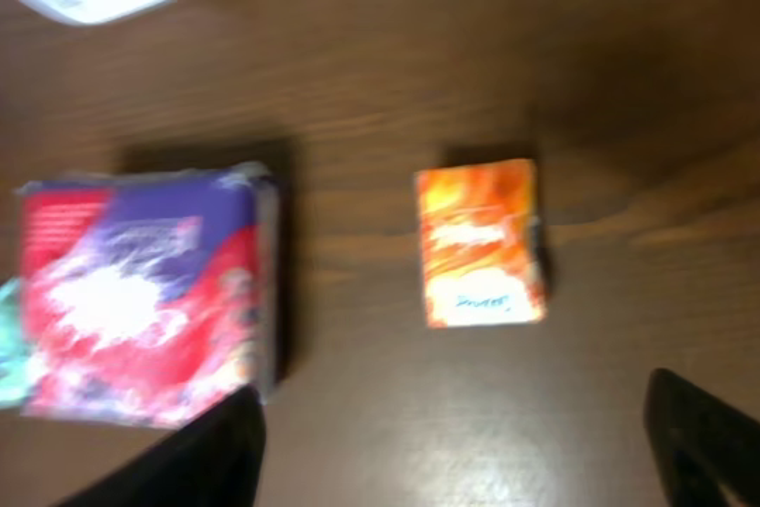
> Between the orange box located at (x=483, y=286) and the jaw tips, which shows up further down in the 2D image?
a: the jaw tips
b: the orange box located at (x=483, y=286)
a: the jaw tips
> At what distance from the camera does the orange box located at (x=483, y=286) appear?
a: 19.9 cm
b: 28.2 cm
a: 19.9 cm
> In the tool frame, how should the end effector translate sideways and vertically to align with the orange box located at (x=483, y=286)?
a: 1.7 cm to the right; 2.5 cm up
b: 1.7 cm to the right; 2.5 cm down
b: 1.7 cm to the right; 2.5 cm down
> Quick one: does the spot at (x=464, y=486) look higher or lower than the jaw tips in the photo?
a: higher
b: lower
b: lower
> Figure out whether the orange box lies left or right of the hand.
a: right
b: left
a: right
